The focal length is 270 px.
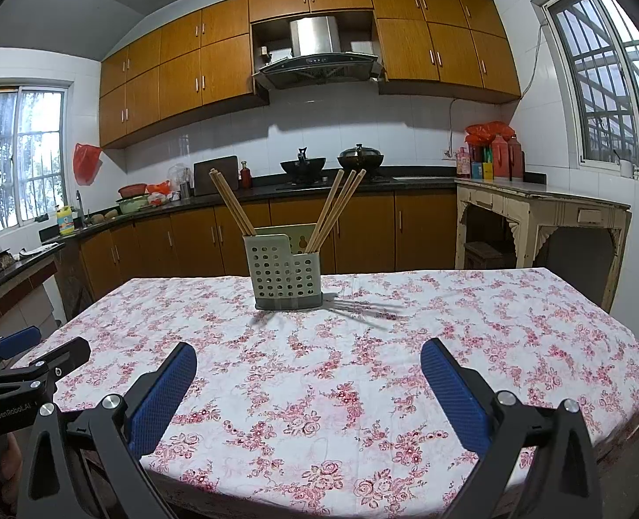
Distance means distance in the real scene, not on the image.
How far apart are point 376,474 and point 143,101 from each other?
2.574 meters

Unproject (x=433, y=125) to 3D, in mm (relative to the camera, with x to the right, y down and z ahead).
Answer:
(927, -1079, 1853)

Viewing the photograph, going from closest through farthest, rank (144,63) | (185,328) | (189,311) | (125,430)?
(125,430) < (185,328) < (189,311) < (144,63)

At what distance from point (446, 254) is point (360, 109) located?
4.178 feet

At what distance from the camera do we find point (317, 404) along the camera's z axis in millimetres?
273

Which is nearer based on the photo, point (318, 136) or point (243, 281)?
point (243, 281)

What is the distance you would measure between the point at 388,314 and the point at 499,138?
1.867 metres

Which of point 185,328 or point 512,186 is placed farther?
point 512,186

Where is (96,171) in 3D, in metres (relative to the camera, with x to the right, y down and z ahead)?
(-2.024, -0.822, 1.742)

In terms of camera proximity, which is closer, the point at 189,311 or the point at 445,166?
the point at 189,311

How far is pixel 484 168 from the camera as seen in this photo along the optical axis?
1714 mm

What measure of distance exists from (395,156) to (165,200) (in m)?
1.994

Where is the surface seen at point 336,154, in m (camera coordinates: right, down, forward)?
(0.140, -0.821, 2.008)

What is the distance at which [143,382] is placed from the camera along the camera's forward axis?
0.248 feet

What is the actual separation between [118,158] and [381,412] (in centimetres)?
299.6

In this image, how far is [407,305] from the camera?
0.471 m

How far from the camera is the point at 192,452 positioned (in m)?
0.202

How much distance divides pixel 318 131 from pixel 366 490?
2.165 metres

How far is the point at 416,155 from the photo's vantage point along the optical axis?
1950 millimetres

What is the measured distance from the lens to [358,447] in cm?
21.4

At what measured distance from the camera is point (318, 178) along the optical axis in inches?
71.03

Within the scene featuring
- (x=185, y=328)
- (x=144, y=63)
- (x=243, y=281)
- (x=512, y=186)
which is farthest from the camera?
(x=144, y=63)

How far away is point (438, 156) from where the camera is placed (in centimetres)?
192.9
